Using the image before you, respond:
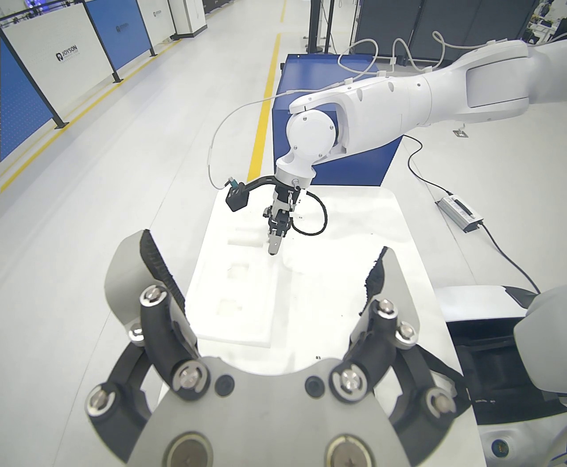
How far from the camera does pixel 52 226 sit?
58.20 inches

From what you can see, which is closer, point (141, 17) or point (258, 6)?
point (141, 17)

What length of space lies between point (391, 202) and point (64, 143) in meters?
3.224

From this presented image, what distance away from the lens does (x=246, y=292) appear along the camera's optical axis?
0.483m

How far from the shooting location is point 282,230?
0.458 m

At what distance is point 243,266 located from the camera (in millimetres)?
527

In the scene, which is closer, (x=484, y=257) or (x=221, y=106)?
(x=484, y=257)

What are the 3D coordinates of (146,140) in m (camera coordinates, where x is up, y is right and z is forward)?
(0.985, -1.277, 2.104)

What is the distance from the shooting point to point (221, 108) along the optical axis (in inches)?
95.95

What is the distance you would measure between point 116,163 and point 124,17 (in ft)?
10.976

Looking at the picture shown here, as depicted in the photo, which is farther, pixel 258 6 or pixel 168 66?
pixel 258 6

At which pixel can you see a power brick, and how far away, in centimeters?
(460, 212), 132.6 centimeters

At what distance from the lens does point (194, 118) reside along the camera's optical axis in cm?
231.3

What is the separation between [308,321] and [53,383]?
4.296 ft

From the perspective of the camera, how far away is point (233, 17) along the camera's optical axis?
544.0 centimetres

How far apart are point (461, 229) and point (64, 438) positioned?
2388 millimetres

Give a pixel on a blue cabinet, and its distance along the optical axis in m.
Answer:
(360, 164), 0.729 m

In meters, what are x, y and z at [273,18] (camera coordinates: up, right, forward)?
(5.427, 0.035, 4.928)

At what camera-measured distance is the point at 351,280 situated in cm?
52.6
